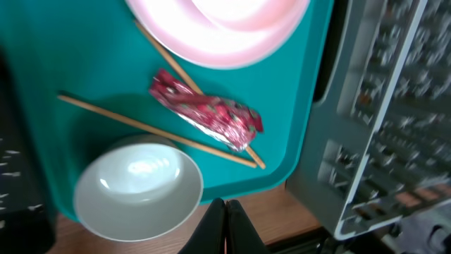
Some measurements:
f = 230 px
Suppose the teal tray @ <80, 52> gets flicked horizontally so it crosses the whole picture before leaving. Does it go right or left?
Answer: right
If the robot turned its wrist camera as little as possible so that the teal tray @ <80, 52> ended up dead centre, would it turn right or left?
Answer: left
